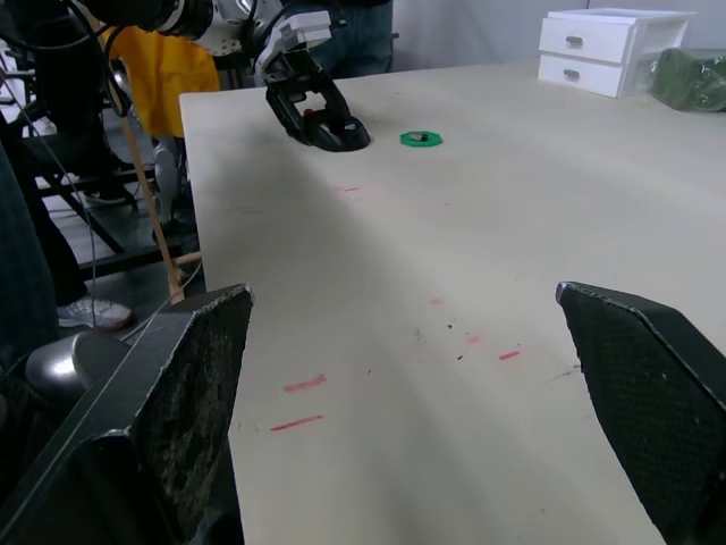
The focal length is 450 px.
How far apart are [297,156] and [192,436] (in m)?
0.424

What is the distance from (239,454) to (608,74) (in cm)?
75.7

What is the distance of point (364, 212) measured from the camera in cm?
35.2

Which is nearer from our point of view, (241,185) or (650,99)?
(241,185)

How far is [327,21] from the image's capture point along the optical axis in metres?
0.419

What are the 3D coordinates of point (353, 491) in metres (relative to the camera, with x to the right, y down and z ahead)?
(-0.004, 0.083, 0.163)

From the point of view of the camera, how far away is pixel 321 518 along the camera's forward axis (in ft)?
0.506

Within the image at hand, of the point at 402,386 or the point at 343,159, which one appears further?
the point at 343,159

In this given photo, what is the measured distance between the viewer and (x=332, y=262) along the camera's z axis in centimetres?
29.2

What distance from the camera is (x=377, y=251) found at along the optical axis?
302 mm

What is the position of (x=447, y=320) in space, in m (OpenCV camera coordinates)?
(0.045, 0.030, 0.242)

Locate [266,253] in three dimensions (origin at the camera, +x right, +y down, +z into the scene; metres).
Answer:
(-0.067, -0.007, 0.306)

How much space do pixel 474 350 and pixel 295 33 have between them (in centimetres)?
35.1

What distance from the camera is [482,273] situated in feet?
0.916

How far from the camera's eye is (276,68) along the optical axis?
0.462m

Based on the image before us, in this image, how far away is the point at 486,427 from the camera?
0.601 feet

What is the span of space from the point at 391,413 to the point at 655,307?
134 millimetres

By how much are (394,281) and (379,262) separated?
0.073ft

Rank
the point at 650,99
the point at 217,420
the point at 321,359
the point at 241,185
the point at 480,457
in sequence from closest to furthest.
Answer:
the point at 217,420, the point at 480,457, the point at 321,359, the point at 241,185, the point at 650,99

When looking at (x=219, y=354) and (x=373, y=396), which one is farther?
(x=373, y=396)

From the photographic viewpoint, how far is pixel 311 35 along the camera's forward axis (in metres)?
0.425

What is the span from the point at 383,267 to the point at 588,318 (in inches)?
7.80

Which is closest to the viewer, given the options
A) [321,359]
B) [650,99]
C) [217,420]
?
[217,420]
